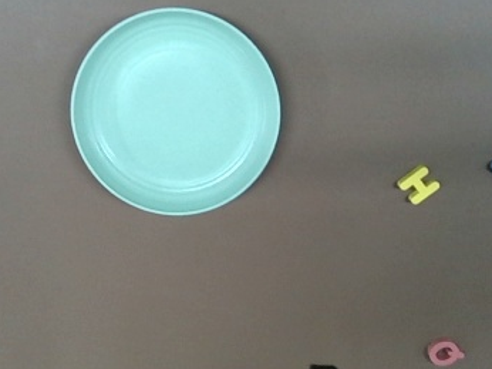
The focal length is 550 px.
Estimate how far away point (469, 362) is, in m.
0.628
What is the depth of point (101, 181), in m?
0.548
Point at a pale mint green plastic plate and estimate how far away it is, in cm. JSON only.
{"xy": [175, 94], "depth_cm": 53.7}
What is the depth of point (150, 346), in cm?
64.0
